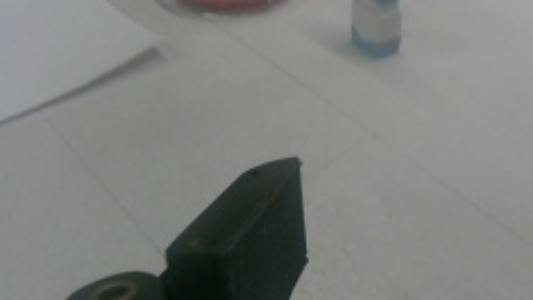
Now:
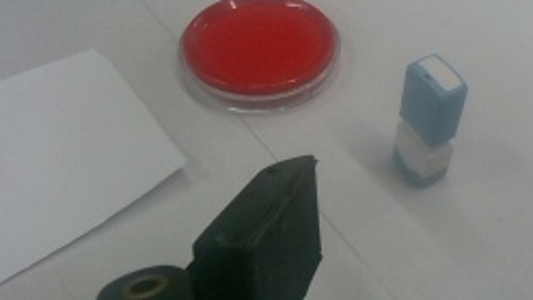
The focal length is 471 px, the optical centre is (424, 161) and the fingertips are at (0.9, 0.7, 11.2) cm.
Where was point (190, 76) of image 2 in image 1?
out of view
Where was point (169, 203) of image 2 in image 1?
[146, 76]
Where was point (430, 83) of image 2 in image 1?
out of view
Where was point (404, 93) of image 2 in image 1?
out of view
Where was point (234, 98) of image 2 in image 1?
[204, 0]
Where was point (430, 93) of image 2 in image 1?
out of view
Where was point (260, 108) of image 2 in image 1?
[229, 13]
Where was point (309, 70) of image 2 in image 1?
out of view
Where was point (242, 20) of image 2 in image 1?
out of view
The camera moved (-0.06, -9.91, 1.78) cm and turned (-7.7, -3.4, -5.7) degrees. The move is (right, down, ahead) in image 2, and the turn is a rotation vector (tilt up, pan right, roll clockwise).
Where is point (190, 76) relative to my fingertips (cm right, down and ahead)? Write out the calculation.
Same point in image 1: out of view, so can't triangulate
Depth by eye ≈ 23.0 cm
Right of the camera = (x − centre x) × depth ÷ focal length = (190 − 424) × 23.0 ÷ 471 = -11.4 cm
Down from the camera = (y − centre y) × depth ÷ focal length = (76 − 161) × 23.0 ÷ 471 = -4.2 cm
Offset = (right, down, depth) − fingertips = (-11.4, -4.2, 23.0) − (0.9, 0.7, 11.2) = (-12.3, -4.9, 11.8) cm
Is that point where the fingertips would close? no
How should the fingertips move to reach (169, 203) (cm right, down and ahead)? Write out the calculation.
Same point in image 1: (146, 76)
Lens distortion: small
Without the rotation = (146, 76) rotated by (7.7, 3.4, 5.7) degrees = (186, -14)
Parallax in y = -14 − 203 = -217 px
Pixels from centre = -14 − 161 = -175 px
Depth = (focal length × move down − pixels from centre × move ahead) ÷ parallax = (471 × (-9.91) − (-175) × 1.78) ÷ (-217) = (-4667.61 − (-311.5)) ÷ (-217) = -4356.11 ÷ (-217) = 20.1 cm
Right of the camera = (x − centre x) × depth ÷ focal length = (169 − 424) × 20.1 ÷ 471 = -10.9 cm
Down from the camera = (y − centre y) × depth ÷ focal length = (203 − 161) × 20.1 ÷ 471 = 1.8 cm
Offset = (right, down, depth) − fingertips = (-10.9, 1.8, 20.1) − (0.9, 0.7, 11.2) = (-11.8, 1.1, 8.9) cm
Is that point where the fingertips would close? no
